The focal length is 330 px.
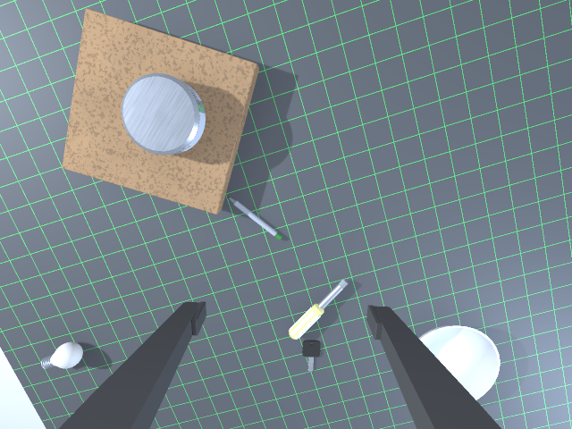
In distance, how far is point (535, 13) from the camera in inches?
14.95

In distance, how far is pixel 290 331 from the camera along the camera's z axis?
1.522 ft

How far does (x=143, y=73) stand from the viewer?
37.5 cm

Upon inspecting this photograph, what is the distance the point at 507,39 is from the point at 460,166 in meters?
0.15

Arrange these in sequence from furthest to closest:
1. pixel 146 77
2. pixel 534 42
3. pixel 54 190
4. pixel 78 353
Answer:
pixel 78 353 → pixel 54 190 → pixel 534 42 → pixel 146 77

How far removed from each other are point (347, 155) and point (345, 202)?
6.1 cm

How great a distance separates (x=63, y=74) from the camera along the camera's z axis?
1.330 feet

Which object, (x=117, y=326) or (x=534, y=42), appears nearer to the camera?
(x=534, y=42)

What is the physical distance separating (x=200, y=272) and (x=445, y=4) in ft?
1.48

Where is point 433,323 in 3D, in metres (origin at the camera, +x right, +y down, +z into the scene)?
(0.212, 0.156, 0.470)

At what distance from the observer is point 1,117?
16.47 inches

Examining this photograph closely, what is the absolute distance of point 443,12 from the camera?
38.1 centimetres

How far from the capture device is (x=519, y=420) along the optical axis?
50.4 centimetres

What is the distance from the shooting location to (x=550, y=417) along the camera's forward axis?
0.50 m

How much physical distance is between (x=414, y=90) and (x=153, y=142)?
1.028ft

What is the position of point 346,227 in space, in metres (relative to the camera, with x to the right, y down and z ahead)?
(0.081, 0.017, 0.441)

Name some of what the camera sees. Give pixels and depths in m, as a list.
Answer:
- box (105, 134): 0.391 m
- screwdriver (314, 313): 0.452 m
- key (311, 351): 0.481 m
- can (163, 114): 0.351 m
- bulb (63, 357): 0.458 m
- bowl (466, 356): 0.476 m

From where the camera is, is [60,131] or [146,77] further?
[60,131]
